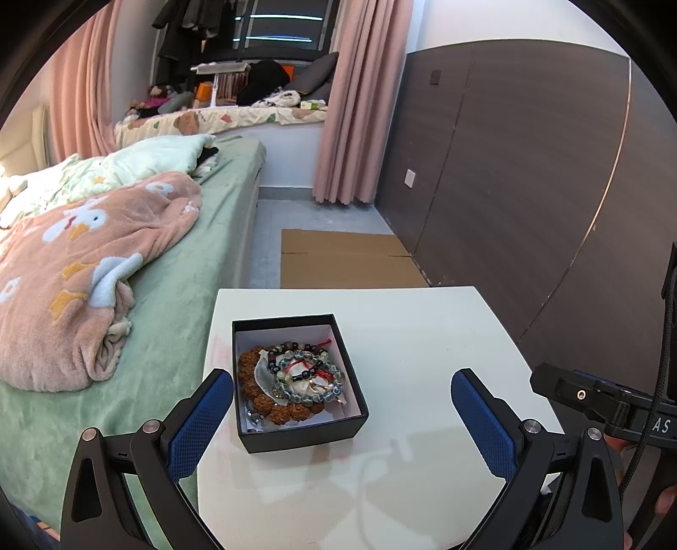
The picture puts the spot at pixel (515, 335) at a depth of 68.7 centimeters.
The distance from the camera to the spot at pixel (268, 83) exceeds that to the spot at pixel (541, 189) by 82.1 centimeters.
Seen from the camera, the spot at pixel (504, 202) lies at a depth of 70.6 centimeters.
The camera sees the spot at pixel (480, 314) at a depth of 39.0 centimeters.
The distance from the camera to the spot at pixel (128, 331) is 24.7 centimeters.
